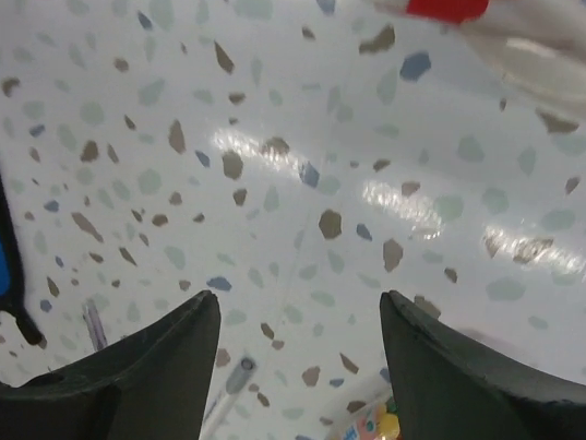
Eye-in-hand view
Between pixel <129, 151> and pixel <382, 28>, the more distant from the lens is pixel <129, 151>.
In this image, the depth of pixel <184, 139> is roughly 27.5 centimetres.
Checking pixel <211, 329> against pixel <116, 246>, the one with less depth is pixel <211, 329>.
The image puts pixel <205, 189> at a depth of 28.3 centimetres.
In camera coordinates, pixel <393, 143> has a depth of 23.2 centimetres.
